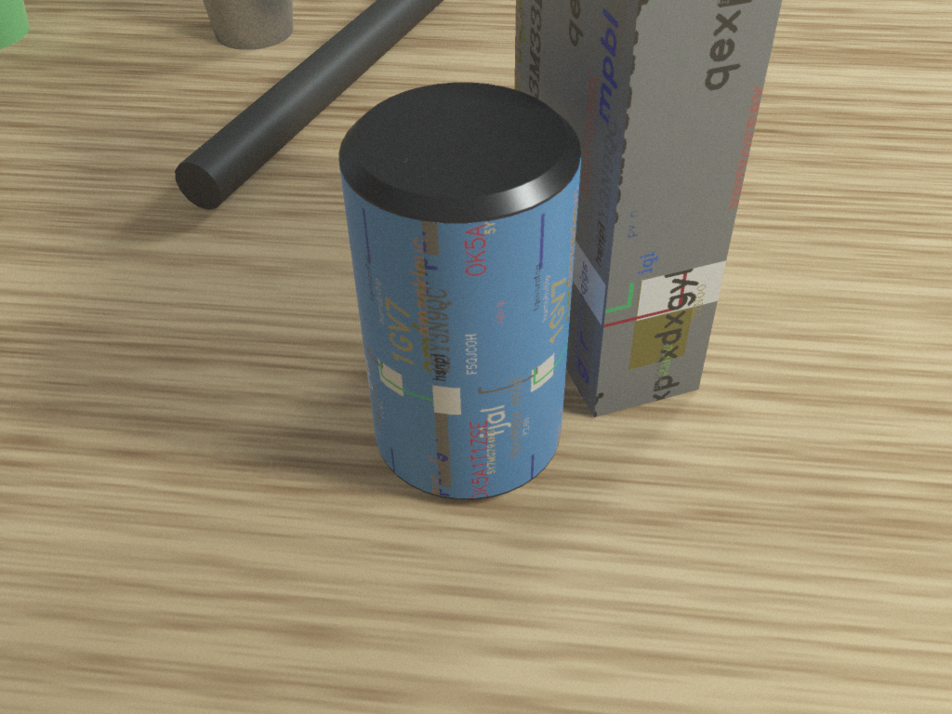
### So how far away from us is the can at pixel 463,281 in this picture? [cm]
25.2 centimetres

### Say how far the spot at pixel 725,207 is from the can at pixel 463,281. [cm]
9.6 centimetres

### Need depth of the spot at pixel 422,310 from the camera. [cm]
26.1 centimetres

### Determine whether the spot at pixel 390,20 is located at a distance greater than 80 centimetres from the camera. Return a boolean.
False

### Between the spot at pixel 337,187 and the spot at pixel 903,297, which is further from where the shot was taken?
The spot at pixel 337,187

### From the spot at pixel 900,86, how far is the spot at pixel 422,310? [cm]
37.6 centimetres

